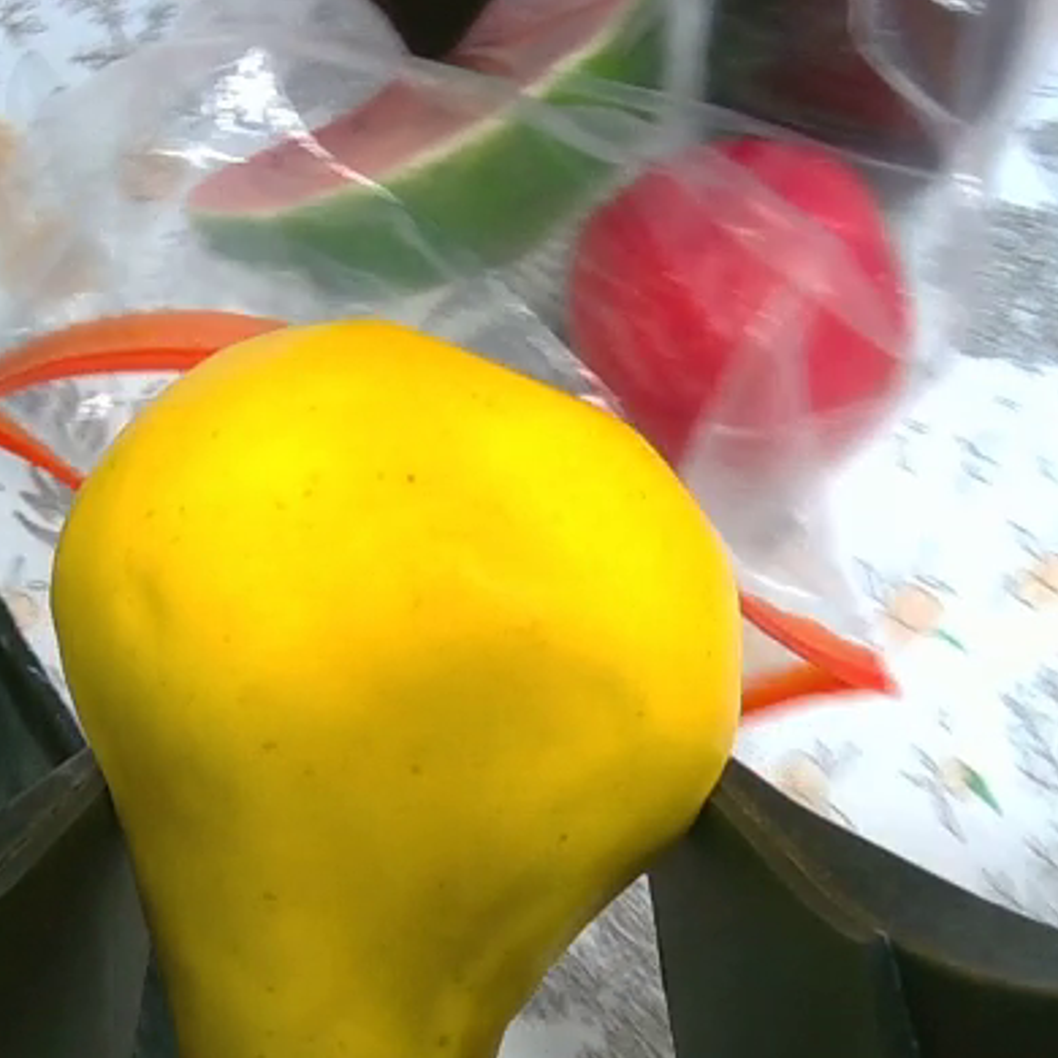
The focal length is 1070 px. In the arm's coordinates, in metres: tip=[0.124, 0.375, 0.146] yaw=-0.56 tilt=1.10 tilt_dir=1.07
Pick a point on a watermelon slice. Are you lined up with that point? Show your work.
Watermelon slice: pixel (421, 188)
Spot straight below the gripper: (408, 745)
Offset right in the image ≈ -0.008 m
Offset up in the image ≈ 0.153 m
Image right, in the arm's axes = (cos(yaw), sin(yaw)) = (cos(-0.56), sin(-0.56)) = (0.847, -0.531)
Image up, in the arm's axes = (-sin(yaw), cos(yaw)) = (0.531, 0.847)
Move = offset right · image right + offset up · image up = -0.008 · (0.847, -0.531) + 0.153 · (0.531, 0.847) = (0.074, 0.134) m
Goal = tip + move = (0.124, 0.375) + (0.074, 0.134) = (0.198, 0.509) m
Length of the move = √(0.074² + 0.134²) = 0.153 m
Lined up (within 0.02 m)? 0.153 ≥ 0.02, so no
